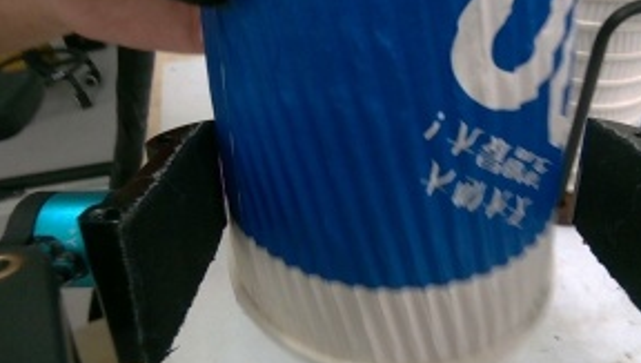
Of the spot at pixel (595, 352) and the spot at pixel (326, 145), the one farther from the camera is the spot at pixel (595, 352).
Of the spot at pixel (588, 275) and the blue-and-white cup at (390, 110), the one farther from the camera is the spot at pixel (588, 275).
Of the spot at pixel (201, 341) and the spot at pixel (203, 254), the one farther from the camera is the spot at pixel (201, 341).
